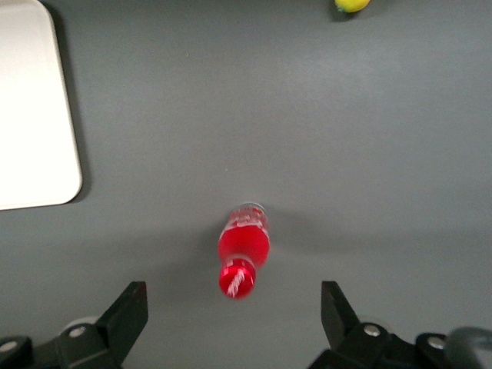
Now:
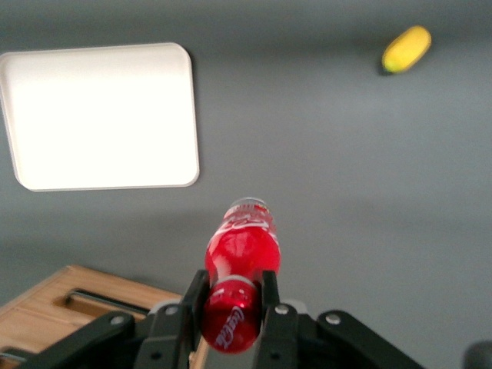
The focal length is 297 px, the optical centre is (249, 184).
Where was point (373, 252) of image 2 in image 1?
[348, 282]
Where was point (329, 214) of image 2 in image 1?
[278, 230]
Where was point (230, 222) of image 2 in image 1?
moved
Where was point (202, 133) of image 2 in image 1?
[81, 122]
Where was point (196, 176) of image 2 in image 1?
[79, 186]
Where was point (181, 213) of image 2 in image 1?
[64, 241]
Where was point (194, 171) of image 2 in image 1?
[75, 179]
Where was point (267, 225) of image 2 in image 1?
moved
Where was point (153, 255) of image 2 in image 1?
[29, 306]
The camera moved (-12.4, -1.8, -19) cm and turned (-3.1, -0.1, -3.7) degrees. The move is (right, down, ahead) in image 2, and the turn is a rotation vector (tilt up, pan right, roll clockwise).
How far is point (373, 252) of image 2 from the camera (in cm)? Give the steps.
Match in image 1: (348, 282)
Lens distortion: small
Without the rotation = (348, 282) rotated by (3.1, 0.1, 3.7) degrees = (341, 271)
Parallax in x = 341 − 373 = -32 px
Pixels from centre = 341 − 249 = 92 px
Depth = (focal length × move right − pixels from centre × move ahead) ÷ parallax = (297 × (-12.4) − 92 × (-19)) ÷ (-32) = (-3682.8 − (-1748)) ÷ (-32) = -1934.8 ÷ (-32) = 60.5 cm
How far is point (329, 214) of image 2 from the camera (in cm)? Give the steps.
Match in image 1: (278, 230)
Lens distortion: small
Without the rotation = (278, 230) rotated by (3.1, 0.1, 3.7) degrees = (276, 215)
Parallax in x = 276 − 329 = -53 px
Pixels from centre = 276 − 249 = 27 px
Depth = (focal length × move right − pixels from centre × move ahead) ÷ parallax = (297 × (-12.4) − 27 × (-19)) ÷ (-53) = (-3682.8 − (-513)) ÷ (-53) = -3169.8 ÷ (-53) = 59.8 cm
